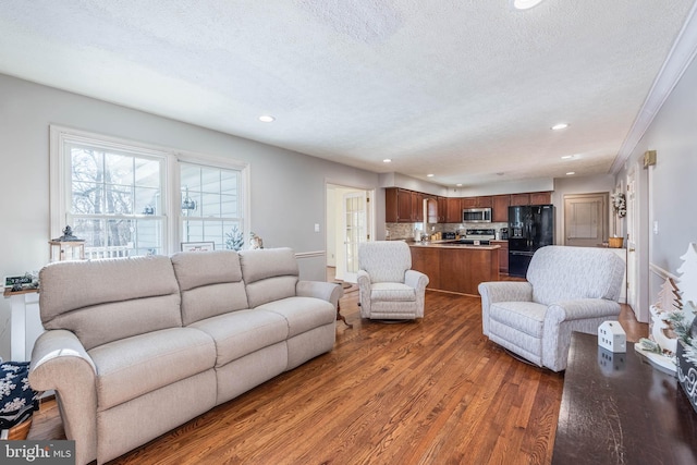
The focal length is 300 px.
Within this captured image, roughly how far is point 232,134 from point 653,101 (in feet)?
13.9

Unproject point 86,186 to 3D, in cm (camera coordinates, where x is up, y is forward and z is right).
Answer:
(41, 274, -237)

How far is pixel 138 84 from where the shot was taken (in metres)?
2.42

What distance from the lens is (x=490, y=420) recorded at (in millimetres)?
1902

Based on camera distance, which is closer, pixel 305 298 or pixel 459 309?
pixel 305 298

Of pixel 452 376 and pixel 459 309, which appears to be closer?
pixel 452 376

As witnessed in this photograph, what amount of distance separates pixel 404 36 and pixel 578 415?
78.1 inches

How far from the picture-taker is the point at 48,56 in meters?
2.03

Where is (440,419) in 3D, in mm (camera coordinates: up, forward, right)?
(-1190, 1924, 585)

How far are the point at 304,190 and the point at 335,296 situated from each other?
85.2 inches

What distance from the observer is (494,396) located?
217 centimetres

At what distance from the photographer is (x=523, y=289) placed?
3152 millimetres

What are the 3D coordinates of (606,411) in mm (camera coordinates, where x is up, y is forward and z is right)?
(-574, 973, 827)

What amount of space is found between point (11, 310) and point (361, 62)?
117 inches

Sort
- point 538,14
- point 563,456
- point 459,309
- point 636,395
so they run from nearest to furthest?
point 563,456
point 636,395
point 538,14
point 459,309

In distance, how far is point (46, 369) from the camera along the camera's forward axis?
1421mm

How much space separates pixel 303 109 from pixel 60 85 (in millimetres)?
1949

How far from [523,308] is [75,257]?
3.92 meters

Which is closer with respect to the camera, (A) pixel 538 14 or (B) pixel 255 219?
(A) pixel 538 14

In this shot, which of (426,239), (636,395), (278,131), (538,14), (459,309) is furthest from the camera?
(426,239)

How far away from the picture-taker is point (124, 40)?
1.85 metres

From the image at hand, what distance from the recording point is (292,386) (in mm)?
2371

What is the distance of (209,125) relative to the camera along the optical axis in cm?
341
